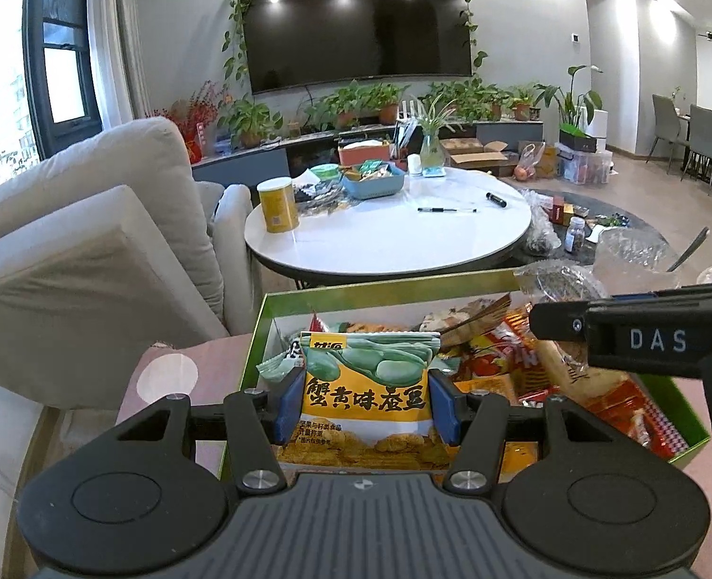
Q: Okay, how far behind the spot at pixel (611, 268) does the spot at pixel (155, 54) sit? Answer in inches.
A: 57.2
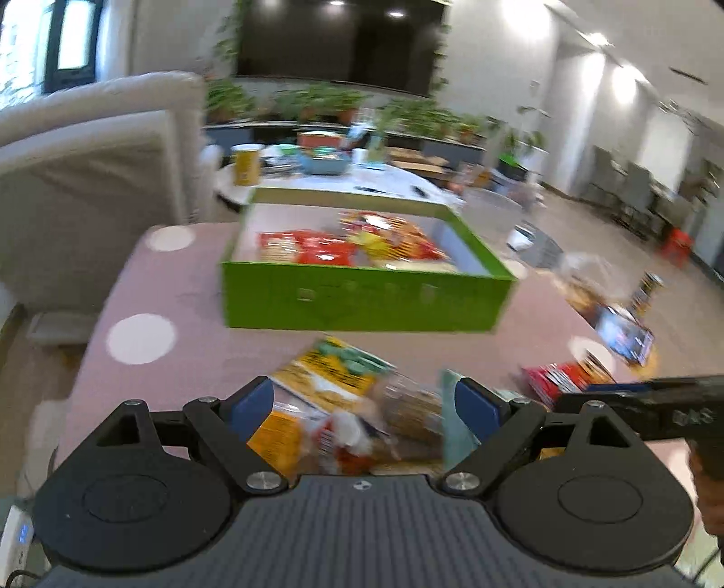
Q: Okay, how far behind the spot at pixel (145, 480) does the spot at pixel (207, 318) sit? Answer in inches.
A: 10.2
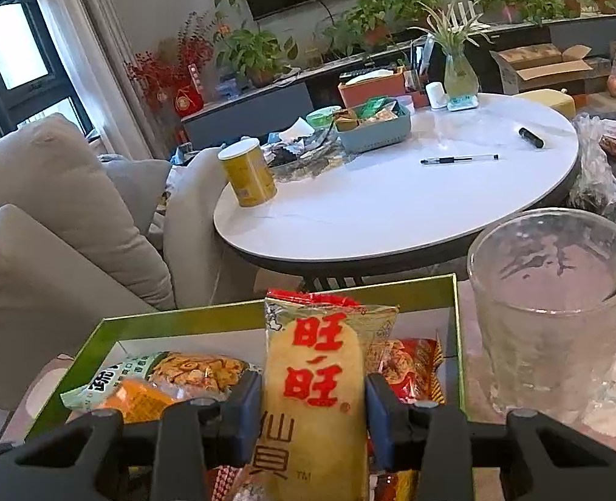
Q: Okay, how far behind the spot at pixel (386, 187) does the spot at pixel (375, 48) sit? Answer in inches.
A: 53.6
